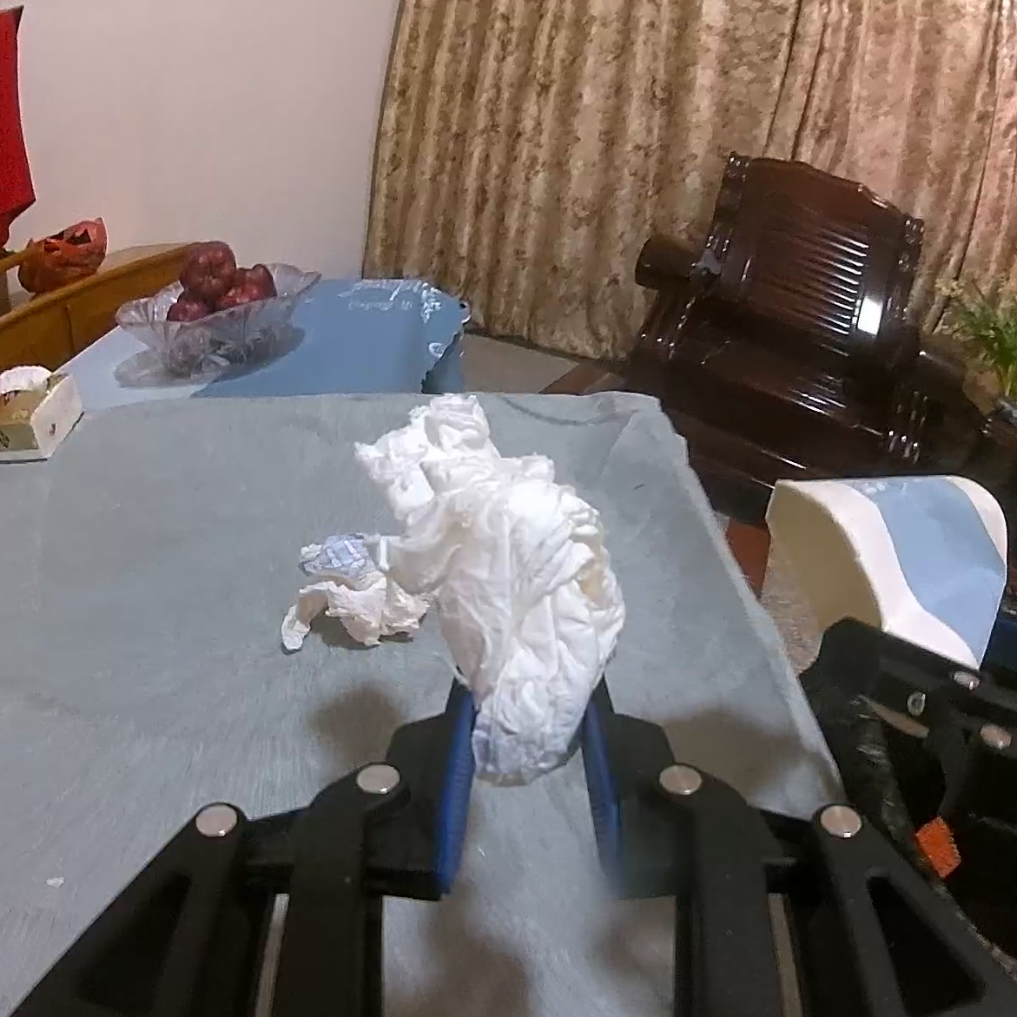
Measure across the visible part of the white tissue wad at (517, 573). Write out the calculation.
Actual size: about 4.0 cm
Endpoints: (437, 609), (603, 536)
Apparent size = sqrt((603 - 437)^2 + (609 - 536)^2) = 181 px
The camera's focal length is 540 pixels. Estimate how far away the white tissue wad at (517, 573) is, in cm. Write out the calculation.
Distance = focal length * actual size / apparent size = 540 * 4.0 / 181 = 11.9 cm
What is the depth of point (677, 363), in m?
1.21
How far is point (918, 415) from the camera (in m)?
1.03
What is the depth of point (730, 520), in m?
1.34
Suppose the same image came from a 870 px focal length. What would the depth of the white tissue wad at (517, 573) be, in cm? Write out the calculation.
Distance = focal length * actual size / apparent size = 870 * 4.0 / 181 = 19.2 cm
